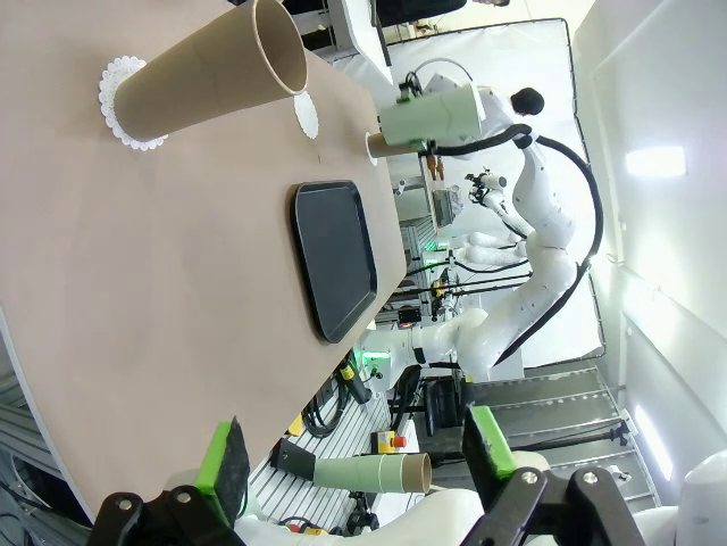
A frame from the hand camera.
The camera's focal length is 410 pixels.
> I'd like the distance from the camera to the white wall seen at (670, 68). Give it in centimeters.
Approximately 215.5 cm.
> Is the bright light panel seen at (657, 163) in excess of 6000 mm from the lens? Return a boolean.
false
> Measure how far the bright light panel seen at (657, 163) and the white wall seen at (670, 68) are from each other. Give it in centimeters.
84.0 cm or so.
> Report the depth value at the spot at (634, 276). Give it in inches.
I'd estimate 136.0 in.
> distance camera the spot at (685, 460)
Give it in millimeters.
It's about 2528 mm away.
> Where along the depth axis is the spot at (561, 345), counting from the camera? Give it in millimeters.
That's 4049 mm.
